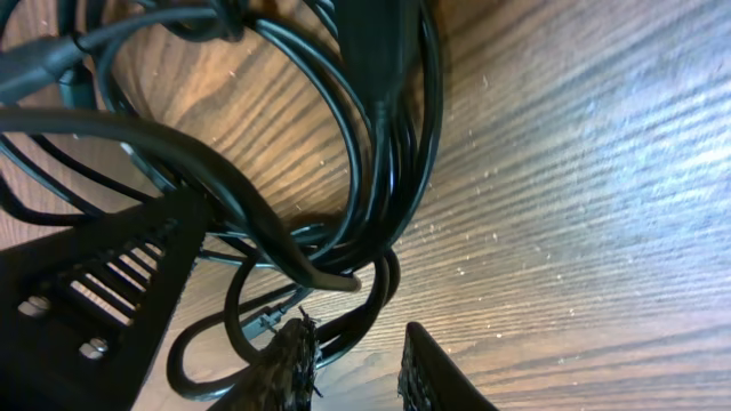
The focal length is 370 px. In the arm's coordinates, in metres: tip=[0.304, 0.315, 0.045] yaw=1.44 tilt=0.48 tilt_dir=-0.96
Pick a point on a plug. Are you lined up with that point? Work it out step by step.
Plug: at (34, 63)
Spot straight below the gripper: (408, 230)
Error right in the picture ≈ -0.116 m
Error up in the picture ≈ 0.046 m
Picture right, in the arm's axes = (cos(yaw), sin(yaw)) = (cos(1.44), sin(1.44)) = (0.130, 0.991)
Picture up, in the arm's axes = (-sin(yaw), cos(yaw)) = (-0.991, 0.130)
Move = error right · picture right + error up · picture up = -0.116 · (0.130, 0.991) + 0.046 · (-0.991, 0.130) = (-0.061, -0.109) m
Target = tip + move = (0.304, 0.315) + (-0.061, -0.109) = (0.243, 0.206) m
Length of the move = √((-0.061)² + (-0.109)²) = 0.125 m
Lined up (within 0.02 m)? 0.125 ≥ 0.02, so no
